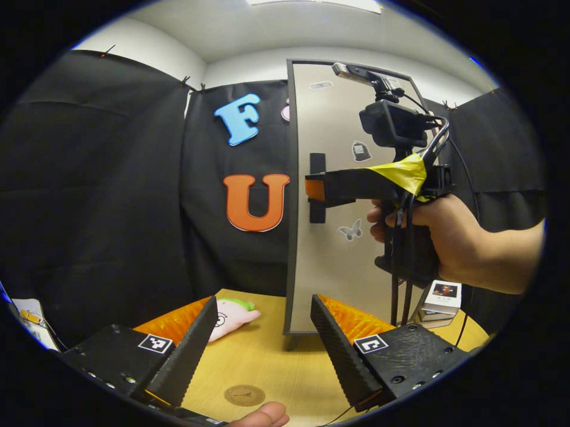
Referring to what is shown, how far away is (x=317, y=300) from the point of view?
0.140m

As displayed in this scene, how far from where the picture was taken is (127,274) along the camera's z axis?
56.5 cm

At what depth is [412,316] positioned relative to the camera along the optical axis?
0.328 m

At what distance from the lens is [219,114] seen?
0.871m

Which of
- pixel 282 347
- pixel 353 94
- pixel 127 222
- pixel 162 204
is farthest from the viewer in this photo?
pixel 162 204

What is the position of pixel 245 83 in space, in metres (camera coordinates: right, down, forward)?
(-0.215, -0.883, 0.867)

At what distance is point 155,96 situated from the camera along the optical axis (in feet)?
2.009

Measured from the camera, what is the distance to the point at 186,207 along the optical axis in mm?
844

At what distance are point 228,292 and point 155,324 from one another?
0.834m

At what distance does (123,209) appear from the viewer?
57.1 centimetres

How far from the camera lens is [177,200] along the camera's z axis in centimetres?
82.0

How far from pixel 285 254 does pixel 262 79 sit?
3.731 ft

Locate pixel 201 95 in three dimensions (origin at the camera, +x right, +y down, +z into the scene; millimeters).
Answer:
(-500, -846, 880)

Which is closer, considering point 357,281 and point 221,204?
point 357,281

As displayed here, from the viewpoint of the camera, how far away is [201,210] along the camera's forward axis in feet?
2.784

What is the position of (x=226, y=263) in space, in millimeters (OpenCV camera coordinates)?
(-273, 267, 838)

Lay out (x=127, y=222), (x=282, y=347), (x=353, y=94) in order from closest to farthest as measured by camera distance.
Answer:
1. (x=353, y=94)
2. (x=282, y=347)
3. (x=127, y=222)

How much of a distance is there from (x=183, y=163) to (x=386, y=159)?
0.912 meters

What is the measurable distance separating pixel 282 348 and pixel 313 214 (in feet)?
1.545

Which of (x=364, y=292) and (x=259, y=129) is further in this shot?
(x=259, y=129)

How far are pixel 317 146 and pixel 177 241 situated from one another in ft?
2.648

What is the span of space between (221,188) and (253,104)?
0.552 m

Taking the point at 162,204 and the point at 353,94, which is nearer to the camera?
the point at 353,94
